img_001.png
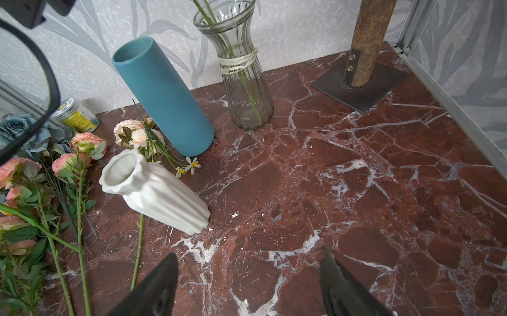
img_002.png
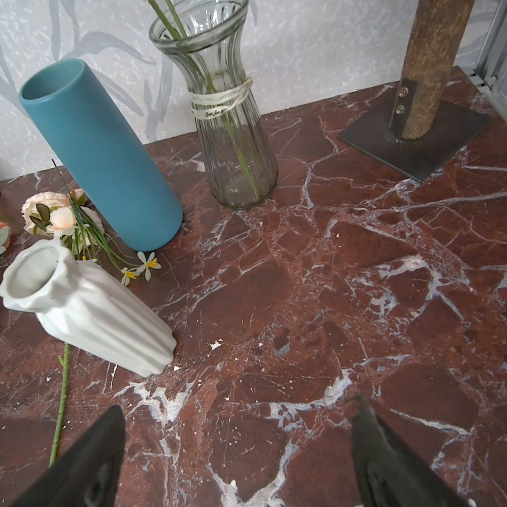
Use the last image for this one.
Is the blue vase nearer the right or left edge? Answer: Left
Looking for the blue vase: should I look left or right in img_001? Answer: Left
